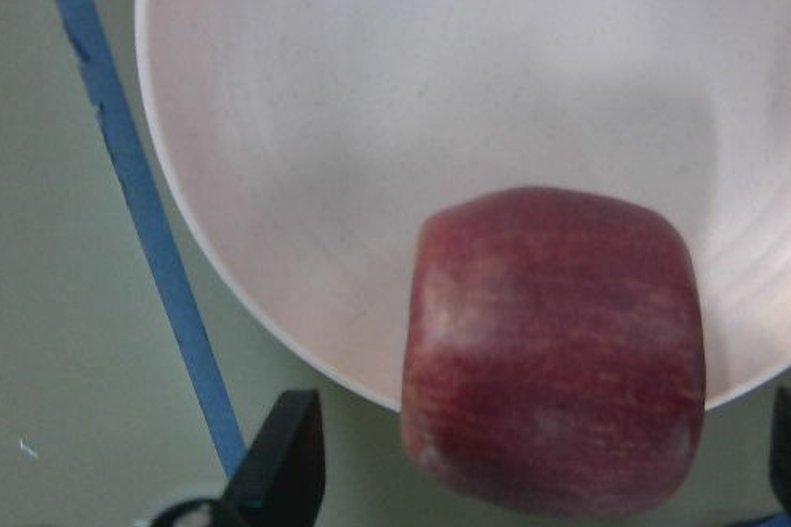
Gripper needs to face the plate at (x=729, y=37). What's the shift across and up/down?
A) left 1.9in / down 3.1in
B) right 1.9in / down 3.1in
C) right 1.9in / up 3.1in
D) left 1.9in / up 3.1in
C
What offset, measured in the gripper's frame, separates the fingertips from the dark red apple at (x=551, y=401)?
right 0.0in / up 0.2in / back 0.4in
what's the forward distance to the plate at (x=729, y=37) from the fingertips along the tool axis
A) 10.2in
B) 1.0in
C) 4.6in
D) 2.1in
D
